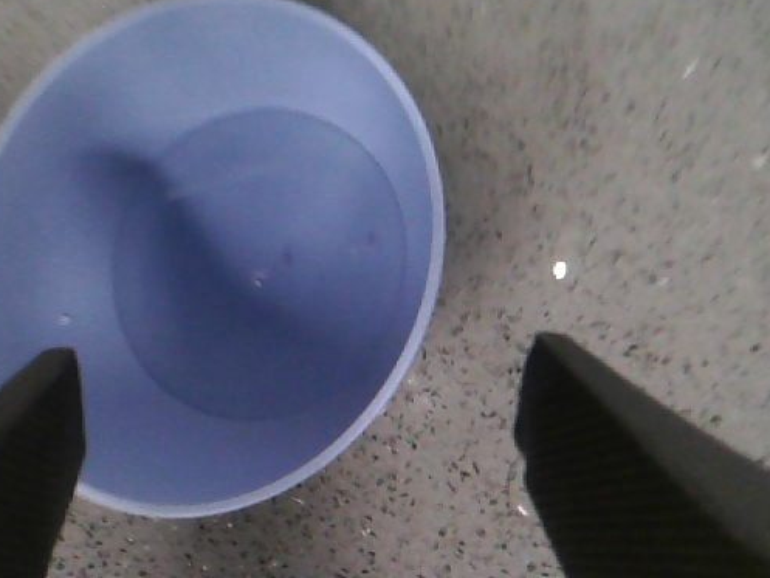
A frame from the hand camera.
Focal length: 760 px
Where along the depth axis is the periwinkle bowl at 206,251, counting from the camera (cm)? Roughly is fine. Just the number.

29

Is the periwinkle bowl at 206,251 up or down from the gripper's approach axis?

down

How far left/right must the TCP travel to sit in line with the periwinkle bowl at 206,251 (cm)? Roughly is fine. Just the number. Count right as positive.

-4

